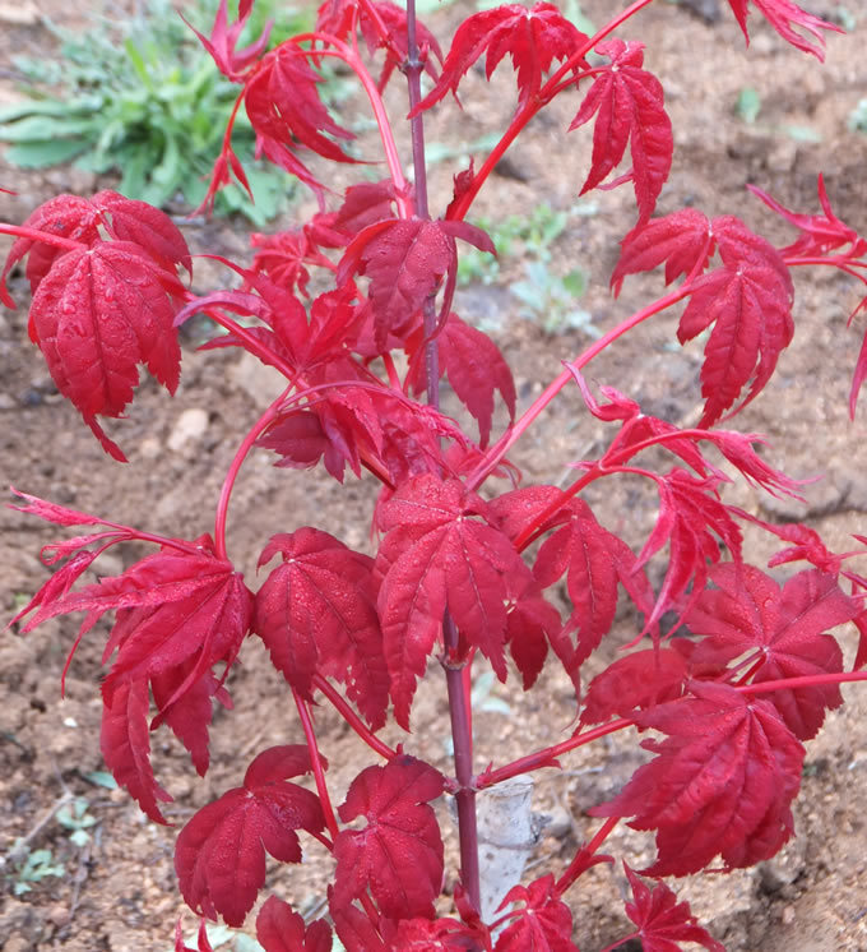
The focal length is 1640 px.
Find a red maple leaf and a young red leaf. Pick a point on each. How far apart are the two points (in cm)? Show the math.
Red maple leaf: pixel (161, 652), depth ≈ 43.9 cm
Young red leaf: pixel (440, 578), depth ≈ 42.9 cm
Difference across the image ≈ 7.7 cm
Depth difference = 43.9 - 42.9 = 1.0 cm
Straight-line distance = √(difference across the image² + depth difference²) = √(7.7² + 1.0²) = 7.8 cm
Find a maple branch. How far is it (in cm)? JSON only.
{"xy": [564, 380], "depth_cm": 48.2}
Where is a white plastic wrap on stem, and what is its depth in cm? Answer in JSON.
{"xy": [504, 839], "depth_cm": 56.9}
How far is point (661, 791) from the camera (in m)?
0.438
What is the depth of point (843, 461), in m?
0.822
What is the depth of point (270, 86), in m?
0.502
